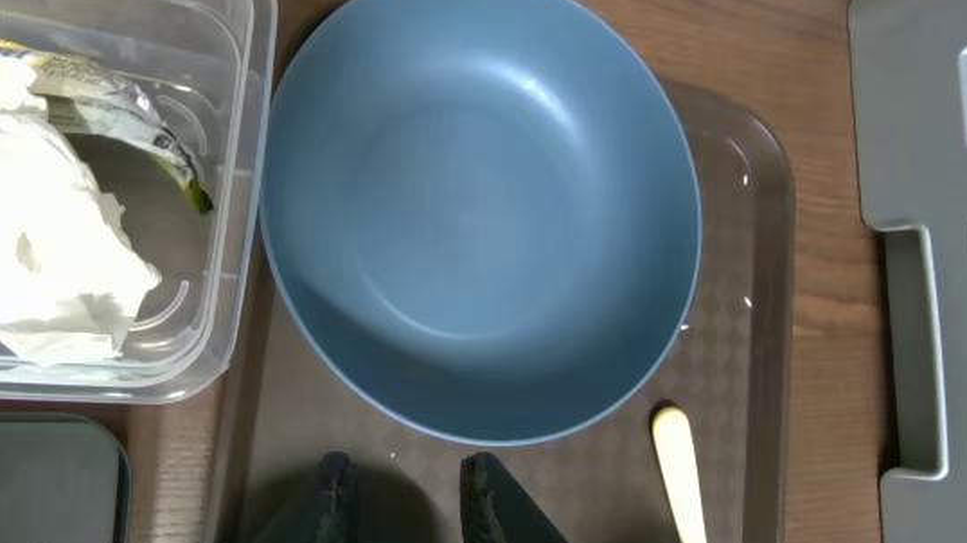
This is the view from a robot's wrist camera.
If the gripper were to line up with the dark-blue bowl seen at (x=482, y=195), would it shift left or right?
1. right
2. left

1.

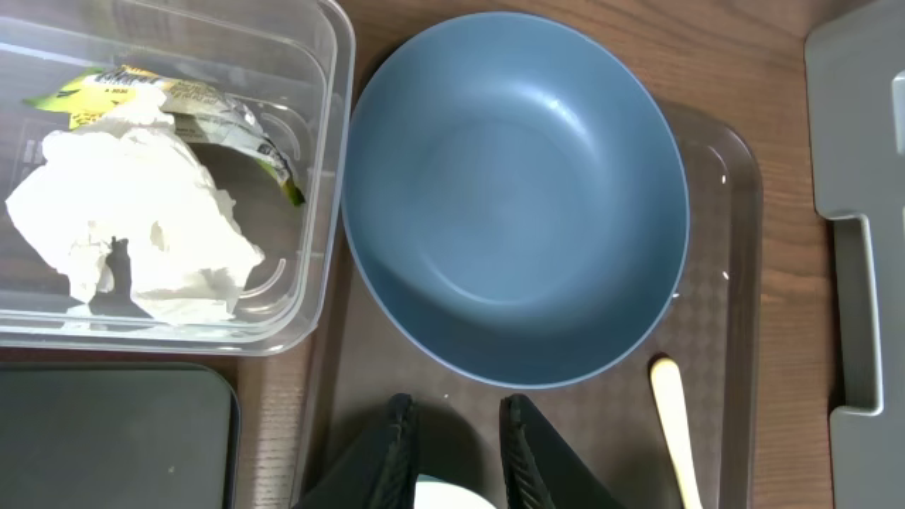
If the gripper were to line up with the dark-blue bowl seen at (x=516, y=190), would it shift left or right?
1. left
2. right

2.

